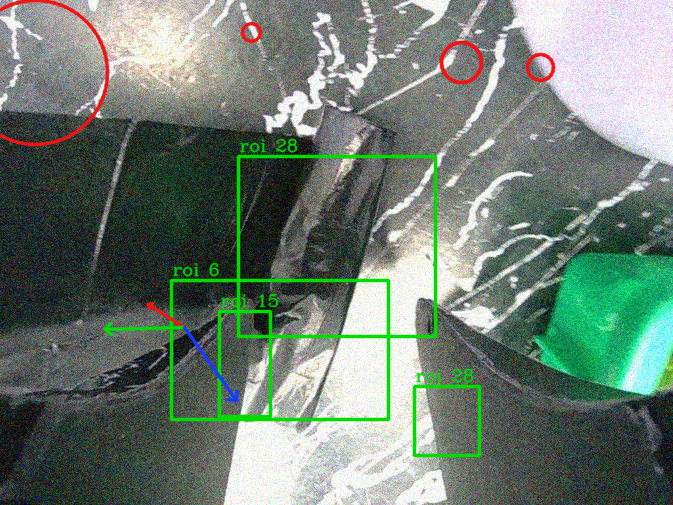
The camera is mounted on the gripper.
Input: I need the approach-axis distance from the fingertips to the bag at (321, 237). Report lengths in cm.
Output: 1.8 centimeters
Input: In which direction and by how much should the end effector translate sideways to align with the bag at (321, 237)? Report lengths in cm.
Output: 0.5 centimeters to the left
